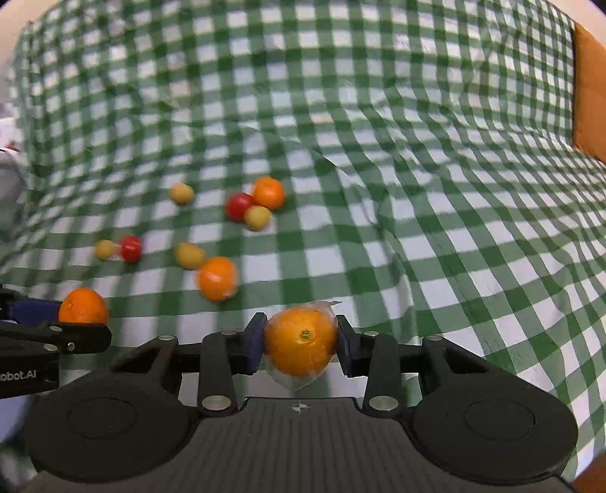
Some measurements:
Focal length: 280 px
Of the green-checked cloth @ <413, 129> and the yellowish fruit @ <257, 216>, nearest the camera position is the yellowish fruit.
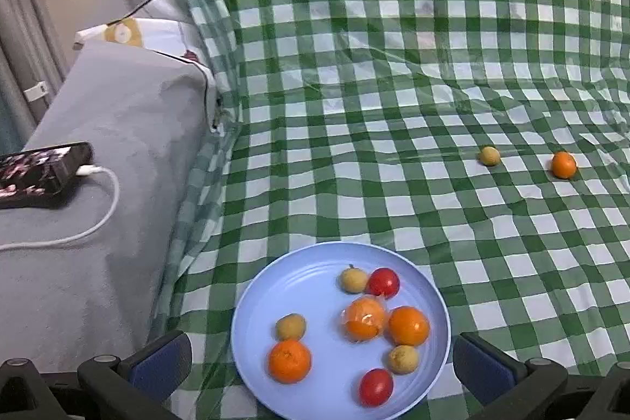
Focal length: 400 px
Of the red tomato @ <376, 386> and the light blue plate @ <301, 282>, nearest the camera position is the red tomato.
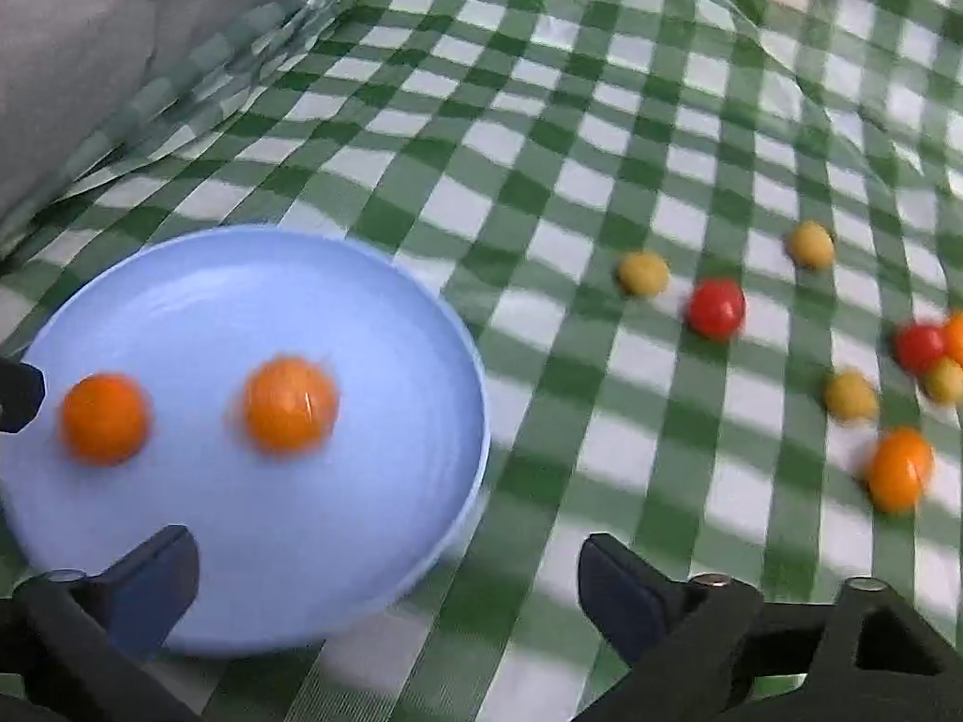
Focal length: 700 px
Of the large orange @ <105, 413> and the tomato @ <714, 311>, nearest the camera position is the large orange.
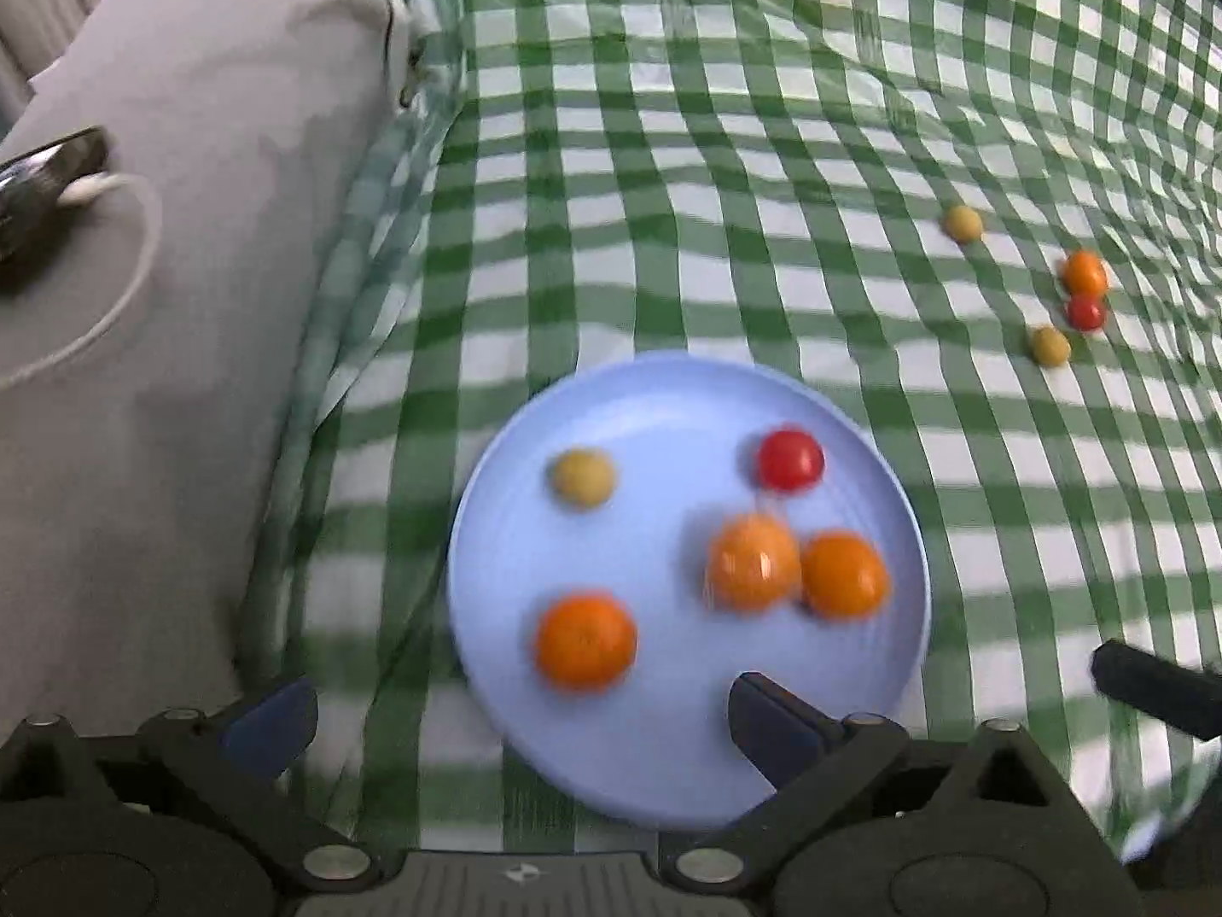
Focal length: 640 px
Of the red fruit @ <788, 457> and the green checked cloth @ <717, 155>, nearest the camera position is the red fruit.
